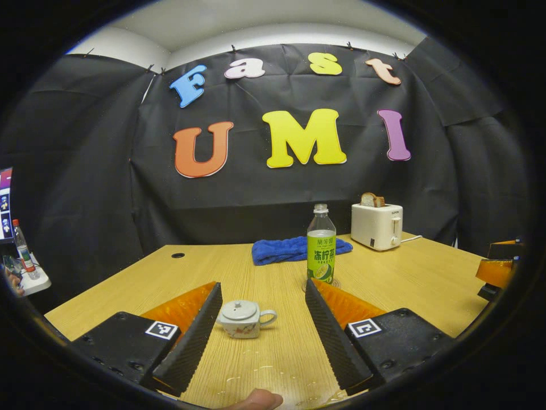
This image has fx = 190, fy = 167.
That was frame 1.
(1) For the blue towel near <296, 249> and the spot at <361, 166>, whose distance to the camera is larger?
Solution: the spot at <361, 166>
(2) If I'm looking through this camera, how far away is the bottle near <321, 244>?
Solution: 30.9 cm
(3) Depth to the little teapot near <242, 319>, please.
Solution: 18.7 cm
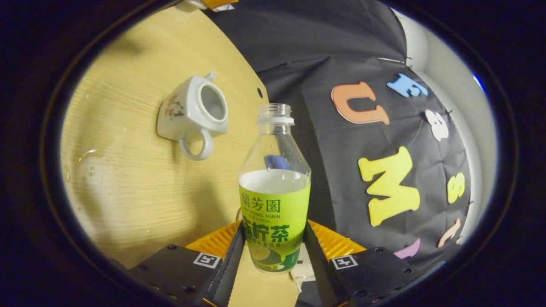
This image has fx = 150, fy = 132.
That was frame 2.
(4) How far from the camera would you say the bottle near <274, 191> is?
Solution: 9.3 cm
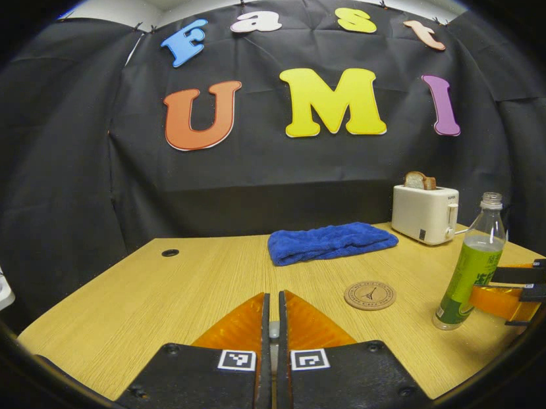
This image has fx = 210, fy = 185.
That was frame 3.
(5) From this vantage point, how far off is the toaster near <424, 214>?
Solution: 41.9 cm
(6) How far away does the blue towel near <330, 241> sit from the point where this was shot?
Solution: 48.0 cm
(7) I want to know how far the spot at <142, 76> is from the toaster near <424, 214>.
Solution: 116.3 cm
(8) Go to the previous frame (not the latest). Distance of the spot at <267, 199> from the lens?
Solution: 9.2 cm
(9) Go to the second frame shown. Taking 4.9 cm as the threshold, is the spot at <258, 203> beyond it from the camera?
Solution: yes
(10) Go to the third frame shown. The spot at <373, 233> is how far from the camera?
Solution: 47.5 cm
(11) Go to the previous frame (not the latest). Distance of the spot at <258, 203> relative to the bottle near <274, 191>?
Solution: 1.4 cm
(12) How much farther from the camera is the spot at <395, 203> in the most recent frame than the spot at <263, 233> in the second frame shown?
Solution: 45.3 cm
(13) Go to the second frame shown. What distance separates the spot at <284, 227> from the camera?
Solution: 9.6 cm
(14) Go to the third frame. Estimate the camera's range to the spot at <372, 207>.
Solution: 62.7 cm
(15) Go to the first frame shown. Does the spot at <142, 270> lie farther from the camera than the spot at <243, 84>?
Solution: no
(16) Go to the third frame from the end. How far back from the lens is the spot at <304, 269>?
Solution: 45.1 cm
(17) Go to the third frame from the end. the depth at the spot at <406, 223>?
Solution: 67.8 cm
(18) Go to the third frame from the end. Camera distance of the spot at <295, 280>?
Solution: 39.3 cm
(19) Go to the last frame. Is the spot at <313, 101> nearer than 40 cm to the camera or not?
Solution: no
